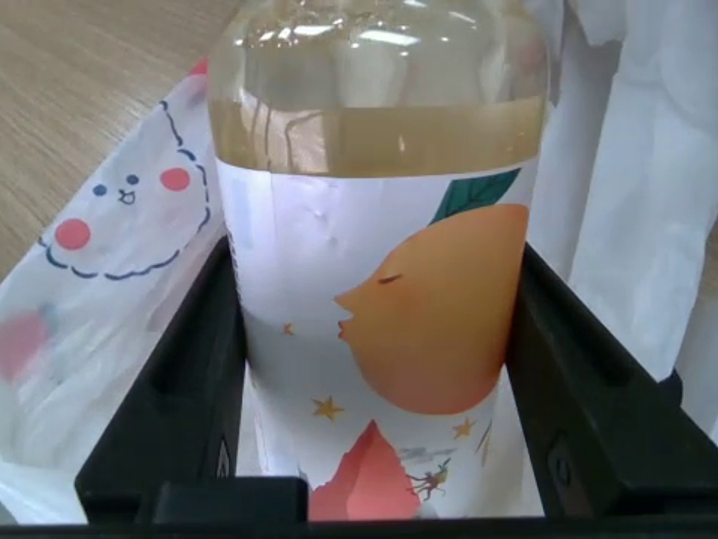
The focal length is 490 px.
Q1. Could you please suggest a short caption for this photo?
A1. Illustrated drink bottle between gripper jaws

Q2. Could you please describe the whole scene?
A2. A clear bottle of pale yellow liquid sits between two black gripper jaws, and its white label shows an orange fruit with a sleeping face, a green leaf and small stars. Behind it are crumpled white sheets or bags, one of them printed with a smiling face with pink cheeks. A wood-grain surface is visible at the upper left.

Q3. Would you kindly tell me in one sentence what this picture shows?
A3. The picture shows a clear bottle with an illustrated white label between the black jaws of a gripper, with crumpled white material behind it.

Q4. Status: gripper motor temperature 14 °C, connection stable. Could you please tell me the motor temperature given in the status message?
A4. 14 °C

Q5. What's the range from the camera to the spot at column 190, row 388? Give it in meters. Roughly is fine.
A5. 0.08

